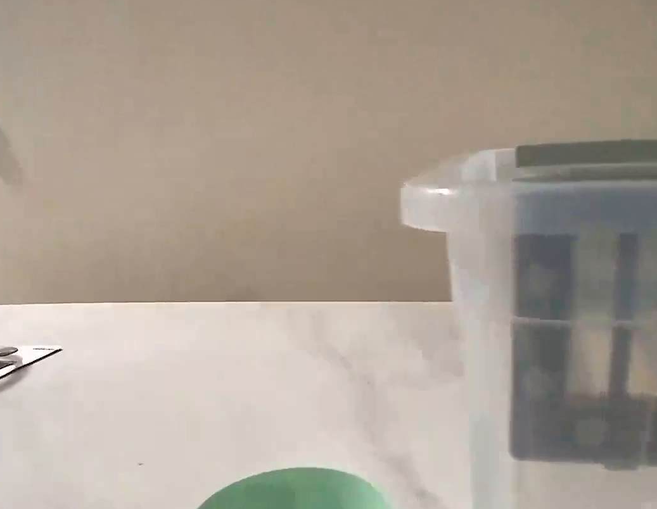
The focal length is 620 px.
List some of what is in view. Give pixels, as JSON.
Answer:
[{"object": "clear tub", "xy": [491, 475]}]

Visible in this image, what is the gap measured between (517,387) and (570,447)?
0.086 feet

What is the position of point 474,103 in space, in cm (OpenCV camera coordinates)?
(26.2, -27.8, 115.9)

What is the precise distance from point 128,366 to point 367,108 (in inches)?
27.17

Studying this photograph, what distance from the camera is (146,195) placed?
140.2 centimetres

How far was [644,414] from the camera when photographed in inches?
6.74

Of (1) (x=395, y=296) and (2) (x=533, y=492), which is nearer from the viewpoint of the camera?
(2) (x=533, y=492)

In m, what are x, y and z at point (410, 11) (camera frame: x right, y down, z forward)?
(0.146, -0.440, 1.165)

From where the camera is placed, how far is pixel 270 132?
128.9 cm

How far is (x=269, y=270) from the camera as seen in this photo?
4.420ft

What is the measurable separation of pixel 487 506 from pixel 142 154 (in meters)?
1.30

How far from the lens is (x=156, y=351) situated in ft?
2.77

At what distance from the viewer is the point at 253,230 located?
4.402 feet

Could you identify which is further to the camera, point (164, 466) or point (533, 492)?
point (164, 466)

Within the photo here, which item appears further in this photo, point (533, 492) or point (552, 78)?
point (552, 78)

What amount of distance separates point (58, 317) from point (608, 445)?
1.09 meters

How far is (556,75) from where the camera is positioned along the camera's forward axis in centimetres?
110.7

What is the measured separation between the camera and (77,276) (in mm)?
1504
